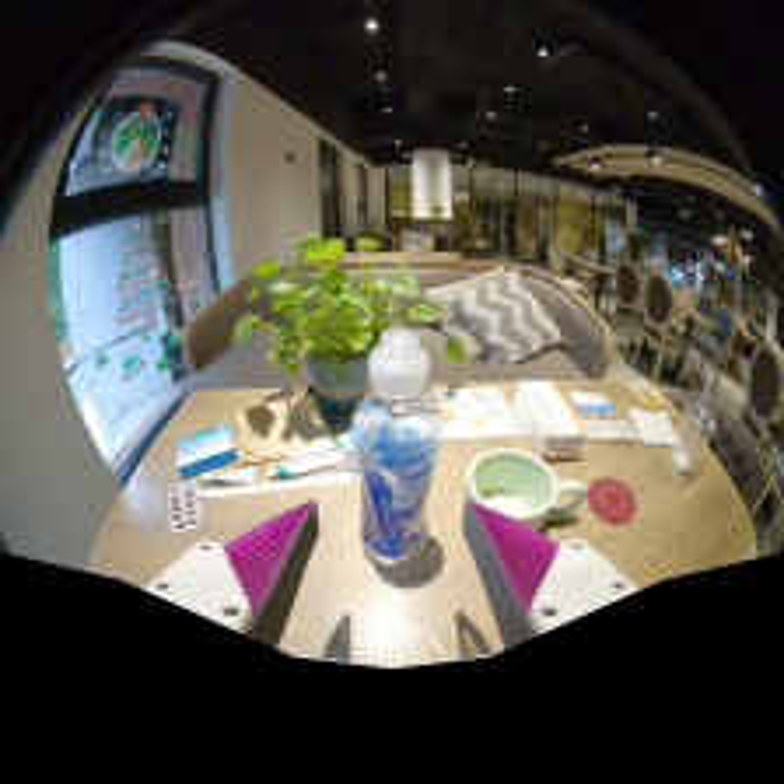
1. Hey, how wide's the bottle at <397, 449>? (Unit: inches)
2.3in
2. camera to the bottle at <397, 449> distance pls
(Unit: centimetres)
20.7cm
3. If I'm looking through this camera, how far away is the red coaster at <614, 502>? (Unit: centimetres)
32.9cm
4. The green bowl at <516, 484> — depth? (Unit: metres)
0.345m
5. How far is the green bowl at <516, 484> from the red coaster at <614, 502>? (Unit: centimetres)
17.1cm
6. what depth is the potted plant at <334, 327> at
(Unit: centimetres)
42.7cm
